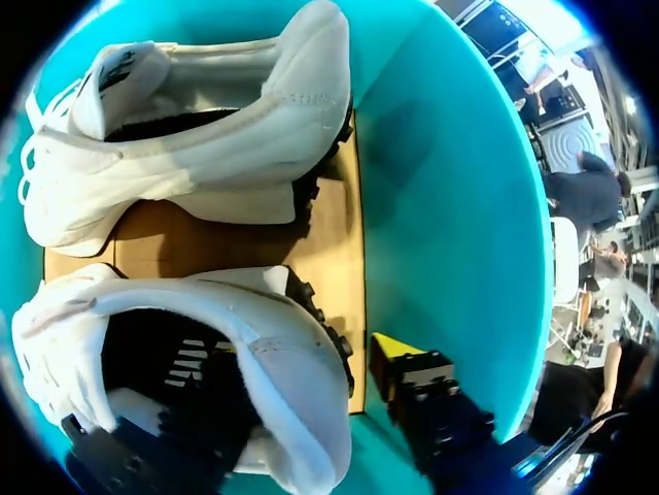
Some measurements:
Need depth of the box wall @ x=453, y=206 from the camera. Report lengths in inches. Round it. It's roughly 3 inches from the lens.
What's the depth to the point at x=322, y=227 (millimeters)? Maybe 162 millimeters.
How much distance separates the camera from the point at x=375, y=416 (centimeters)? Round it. It's 14 centimeters away.
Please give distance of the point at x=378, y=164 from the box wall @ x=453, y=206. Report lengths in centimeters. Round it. That's roughly 8 centimeters.
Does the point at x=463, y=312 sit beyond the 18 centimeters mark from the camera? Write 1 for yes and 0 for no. 0
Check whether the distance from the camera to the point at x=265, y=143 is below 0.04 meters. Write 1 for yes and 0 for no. 0
